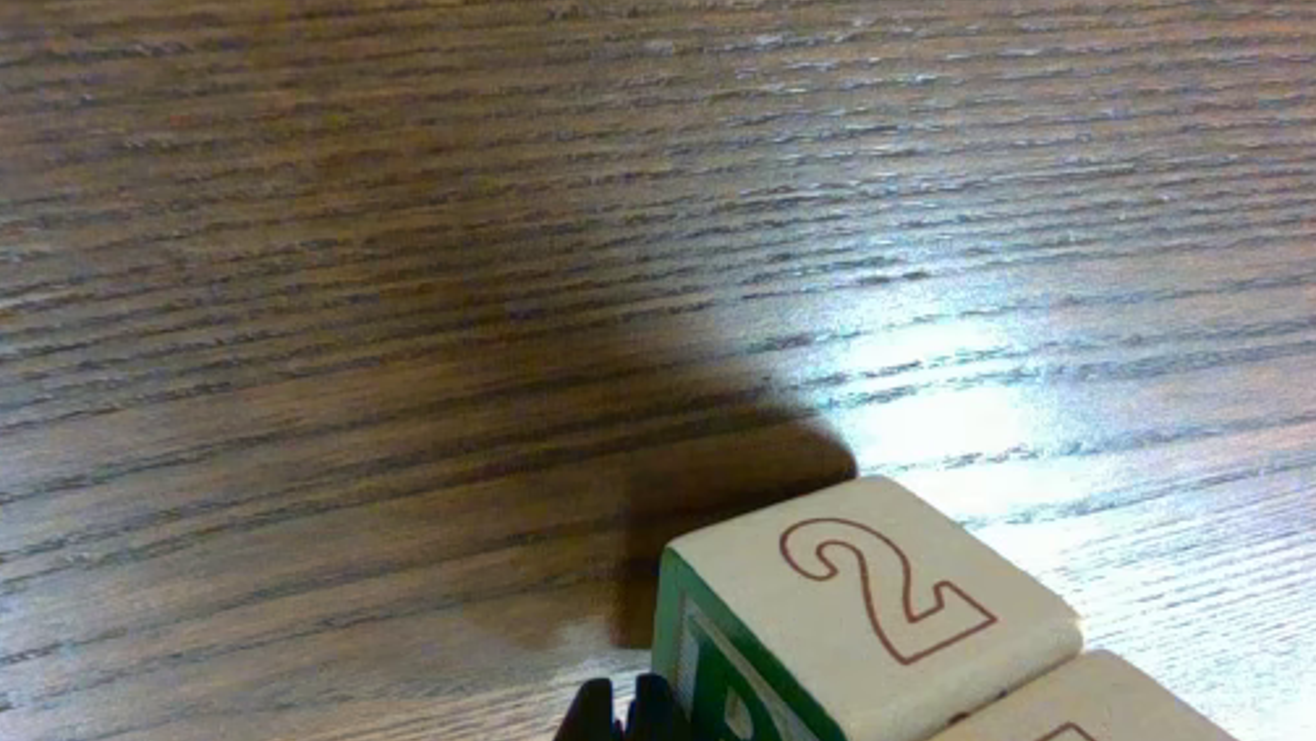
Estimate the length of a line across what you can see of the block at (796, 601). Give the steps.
Real size: about 2.8 cm
Edges: (726, 523), (920, 739)
Apparent size = sqrt((920 - 726)^2 + (739 - 523)^2) = 290 px
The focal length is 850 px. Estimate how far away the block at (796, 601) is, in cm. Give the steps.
Depth = focal length * real size / apparent size = 850 * 2.8 / 290 = 8.2 cm
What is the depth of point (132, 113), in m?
0.066
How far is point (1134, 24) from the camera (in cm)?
9.1
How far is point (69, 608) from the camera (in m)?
0.080
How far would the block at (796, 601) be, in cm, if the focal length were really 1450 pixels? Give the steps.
Depth = focal length * real size / apparent size = 1450 * 2.8 / 290 = 14.0 cm
